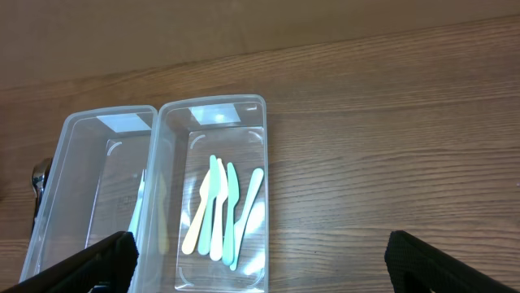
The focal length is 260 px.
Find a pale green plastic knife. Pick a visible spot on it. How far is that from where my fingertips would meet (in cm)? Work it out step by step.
Where the fingertips would meet: pixel (257, 242), depth: about 9.5 cm
Pale green plastic knife: pixel (233, 190), depth: about 47.1 cm
Ahead = object depth - fingertip depth = 47.1 - 9.5 = 37.6 cm
Right of the fingertips: about -4.3 cm
Down from the fingertips: about 4.6 cm
Total distance = sqrt(ahead^2 + right^2 + down^2) = sqrt(37.6^2 + (-4.3)^2 + 4.6^2) = 38.1 cm
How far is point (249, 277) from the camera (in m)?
0.424
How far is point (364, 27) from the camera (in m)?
0.531
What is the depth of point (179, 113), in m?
0.470
